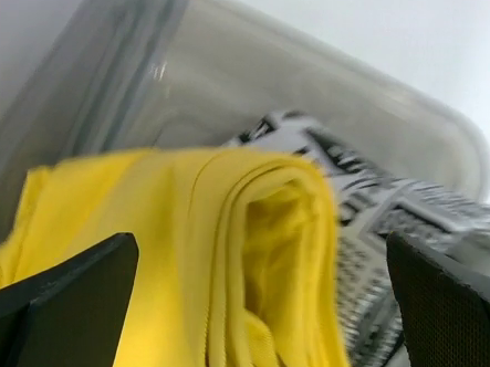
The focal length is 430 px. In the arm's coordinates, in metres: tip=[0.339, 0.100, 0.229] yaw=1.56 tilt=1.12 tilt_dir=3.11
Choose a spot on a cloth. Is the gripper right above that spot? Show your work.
Cloth: pixel (230, 363)
Going straight down, the gripper lands at: (253, 260)
Gap right in the image: about -0.011 m
Gap up in the image: about -0.046 m
Image right, in the arm's axes = (cos(yaw), sin(yaw)) = (cos(1.56), sin(1.56)) = (0.011, 1.000)
Image up, in the arm's axes = (-sin(yaw), cos(yaw)) = (-1.000, 0.011)
Move = gap right * image right + gap up * image up = -0.011 * (0.011, 1.000) + (-0.046) * (-1.000, 0.011) = (0.046, -0.012) m
New position = tip + move = (0.339, 0.100) + (0.046, -0.012) = (0.385, 0.088) m
Distance to move = sqrt(0.046^2 + (-0.012)^2) = 0.048 m
Lined up (within 0.02 m)? 0.048 >= 0.02, so no
